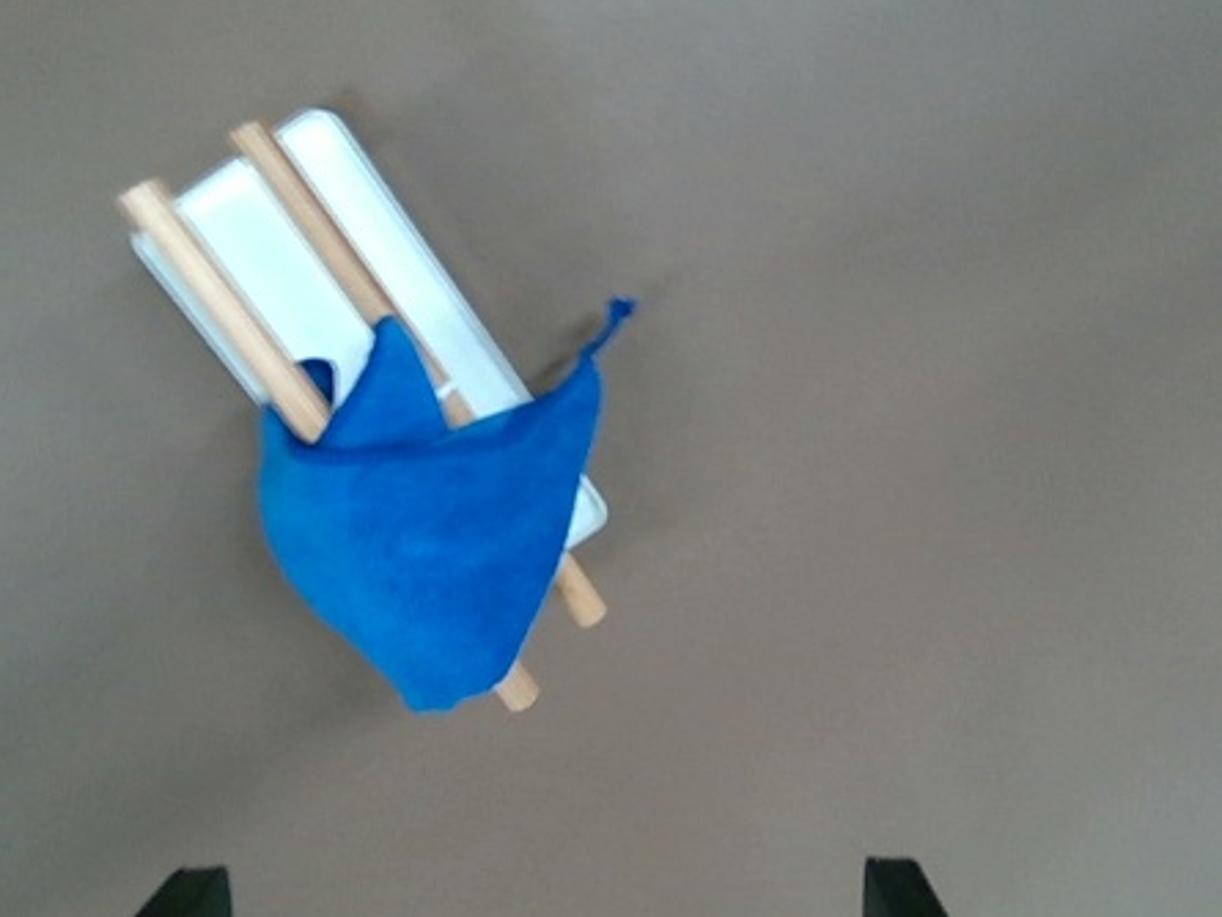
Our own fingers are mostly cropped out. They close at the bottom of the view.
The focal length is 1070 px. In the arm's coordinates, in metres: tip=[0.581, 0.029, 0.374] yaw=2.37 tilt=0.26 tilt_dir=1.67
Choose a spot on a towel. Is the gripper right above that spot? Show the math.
Towel: at (427, 528)
Going straight down, the gripper lands at: (461, 490)
Error right in the image ≈ -0.014 m
Error up in the image ≈ -0.012 m
Image right, in the arm's axes = (cos(yaw), sin(yaw)) = (cos(2.37), sin(2.37)) = (-0.717, 0.697)
Image up, in the arm's axes = (-sin(yaw), cos(yaw)) = (-0.697, -0.717)
Move = error right * image right + error up * image up = -0.014 * (-0.717, 0.697) + (-0.012) * (-0.697, -0.717) = (0.018, -0.001) m
Goal = tip + move = (0.581, 0.029) + (0.018, -0.001) = (0.599, 0.028) m
Length of the move = sqrt(0.018^2 + (-0.001)^2) = 0.018 m
Lined up (within 0.02 m)? 0.018 < 0.02, so yes
